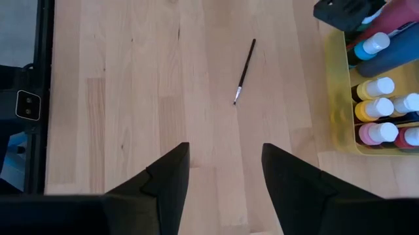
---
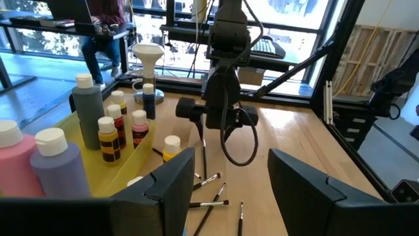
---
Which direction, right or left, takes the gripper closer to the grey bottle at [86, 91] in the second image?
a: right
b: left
b

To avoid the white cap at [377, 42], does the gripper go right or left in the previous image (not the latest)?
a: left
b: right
a

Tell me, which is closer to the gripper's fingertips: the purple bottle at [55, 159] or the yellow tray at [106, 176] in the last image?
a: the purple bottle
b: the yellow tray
a

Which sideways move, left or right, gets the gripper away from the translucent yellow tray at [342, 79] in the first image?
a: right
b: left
b

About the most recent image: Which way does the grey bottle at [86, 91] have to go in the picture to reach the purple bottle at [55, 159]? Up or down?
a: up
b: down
b

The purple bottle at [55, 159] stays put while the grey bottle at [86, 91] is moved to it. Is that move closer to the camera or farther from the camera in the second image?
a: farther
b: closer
b

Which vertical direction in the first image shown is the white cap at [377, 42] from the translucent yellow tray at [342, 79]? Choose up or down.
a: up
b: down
a

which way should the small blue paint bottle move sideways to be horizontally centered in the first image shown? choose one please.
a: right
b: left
b

